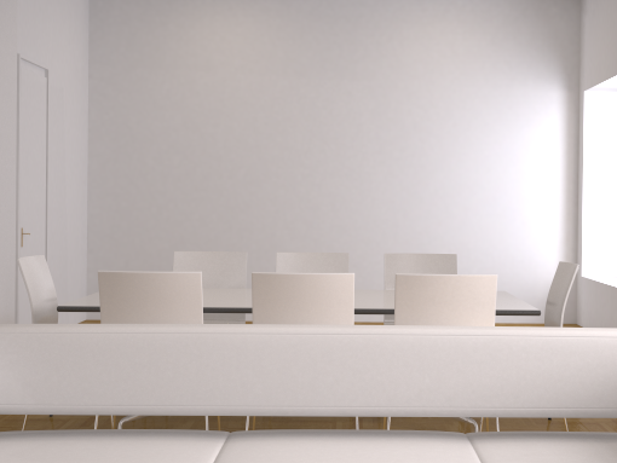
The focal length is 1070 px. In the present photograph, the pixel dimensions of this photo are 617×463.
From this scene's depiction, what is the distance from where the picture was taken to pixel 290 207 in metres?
11.4

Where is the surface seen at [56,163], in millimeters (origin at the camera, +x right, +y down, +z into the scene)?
(-2357, -637, 10236)

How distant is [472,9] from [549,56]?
96 cm

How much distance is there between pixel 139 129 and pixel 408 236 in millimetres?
3041

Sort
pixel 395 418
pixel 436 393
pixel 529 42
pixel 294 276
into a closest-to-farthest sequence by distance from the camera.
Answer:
pixel 436 393 → pixel 294 276 → pixel 395 418 → pixel 529 42

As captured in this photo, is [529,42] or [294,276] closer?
[294,276]

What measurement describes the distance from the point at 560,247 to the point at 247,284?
3349 mm

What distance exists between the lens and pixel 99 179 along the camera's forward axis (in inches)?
450

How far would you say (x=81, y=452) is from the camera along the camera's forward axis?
311cm

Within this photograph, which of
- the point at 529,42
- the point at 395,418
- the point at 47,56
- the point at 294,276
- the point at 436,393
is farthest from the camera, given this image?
the point at 529,42

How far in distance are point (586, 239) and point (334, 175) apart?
2721 mm

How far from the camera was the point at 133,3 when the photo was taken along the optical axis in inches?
448

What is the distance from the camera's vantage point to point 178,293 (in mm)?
4977

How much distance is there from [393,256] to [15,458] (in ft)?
13.7

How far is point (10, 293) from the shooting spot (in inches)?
331

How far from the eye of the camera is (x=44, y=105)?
9.73m

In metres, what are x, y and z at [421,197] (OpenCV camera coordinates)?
(1.20, -0.36, 11.31)

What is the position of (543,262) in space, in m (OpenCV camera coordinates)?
(2.50, 0.34, 11.28)

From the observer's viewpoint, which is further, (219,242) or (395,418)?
(219,242)

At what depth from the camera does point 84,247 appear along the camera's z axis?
37.2ft

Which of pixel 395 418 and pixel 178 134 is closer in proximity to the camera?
pixel 395 418

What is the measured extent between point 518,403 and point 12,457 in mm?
1478

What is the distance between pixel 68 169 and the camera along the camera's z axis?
35.0 ft
